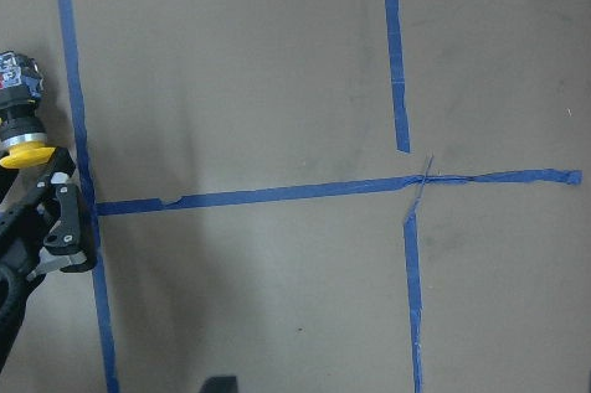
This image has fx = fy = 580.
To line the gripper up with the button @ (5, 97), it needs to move 26.8 cm to the left.
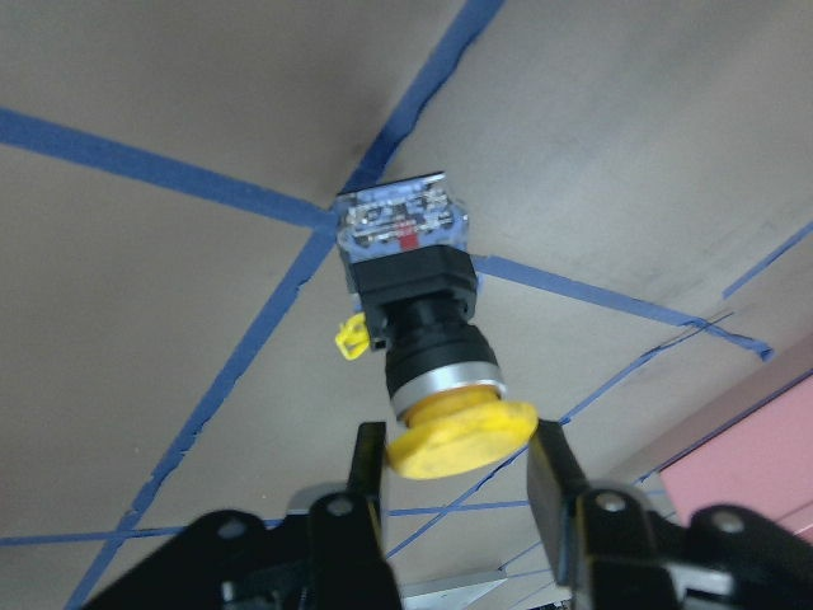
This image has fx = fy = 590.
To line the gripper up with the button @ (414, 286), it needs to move 1.2 cm to the left.
